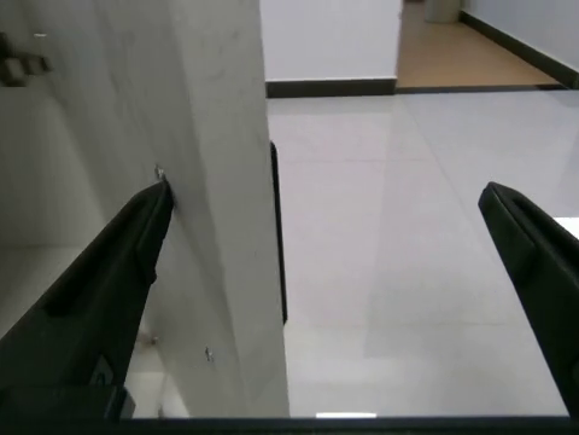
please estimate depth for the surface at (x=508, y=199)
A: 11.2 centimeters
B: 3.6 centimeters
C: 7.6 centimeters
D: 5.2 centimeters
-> A: 11.2 centimeters
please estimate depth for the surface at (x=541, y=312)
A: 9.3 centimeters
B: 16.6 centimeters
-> A: 9.3 centimeters
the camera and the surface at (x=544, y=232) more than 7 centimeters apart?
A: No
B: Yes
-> B: Yes
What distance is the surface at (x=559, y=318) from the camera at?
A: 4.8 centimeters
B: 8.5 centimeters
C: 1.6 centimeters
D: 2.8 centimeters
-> B: 8.5 centimeters
